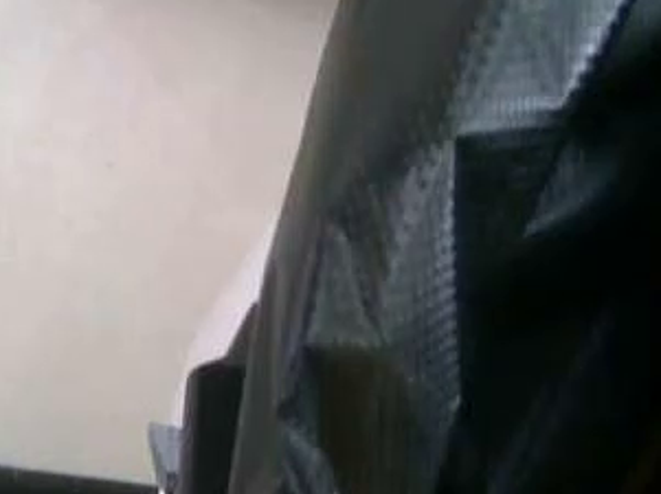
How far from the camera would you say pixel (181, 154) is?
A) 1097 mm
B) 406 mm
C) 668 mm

B

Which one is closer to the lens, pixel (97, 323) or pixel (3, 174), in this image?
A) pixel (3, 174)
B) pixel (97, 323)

A

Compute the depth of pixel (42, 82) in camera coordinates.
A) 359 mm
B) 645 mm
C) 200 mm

A

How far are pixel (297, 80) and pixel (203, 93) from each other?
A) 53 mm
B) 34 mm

A

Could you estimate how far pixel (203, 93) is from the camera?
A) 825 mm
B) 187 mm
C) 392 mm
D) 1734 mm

C

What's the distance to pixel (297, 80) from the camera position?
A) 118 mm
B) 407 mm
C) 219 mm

B

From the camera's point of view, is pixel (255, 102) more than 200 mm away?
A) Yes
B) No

A

